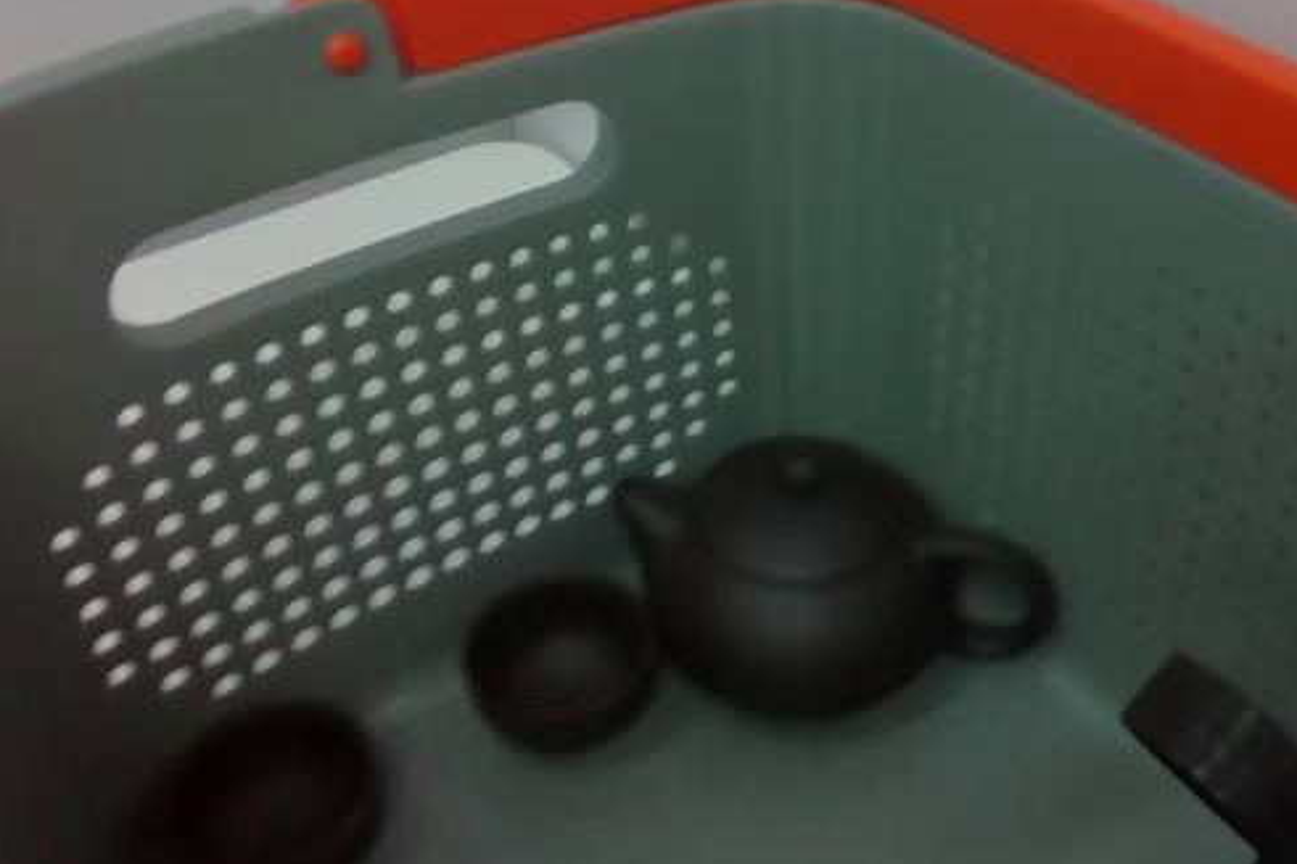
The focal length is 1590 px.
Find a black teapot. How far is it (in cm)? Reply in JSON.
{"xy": [801, 603], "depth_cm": 39.9}
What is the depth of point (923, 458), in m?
0.441
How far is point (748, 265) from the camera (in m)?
0.419
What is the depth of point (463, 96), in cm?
35.3
